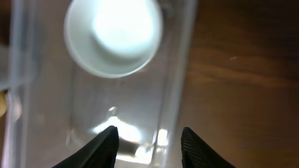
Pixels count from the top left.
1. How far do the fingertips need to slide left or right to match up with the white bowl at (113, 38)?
Left: 4.9 cm
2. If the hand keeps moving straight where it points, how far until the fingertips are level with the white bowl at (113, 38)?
Approximately 14.6 cm
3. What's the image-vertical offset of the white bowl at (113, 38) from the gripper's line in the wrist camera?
Up: 4.1 cm
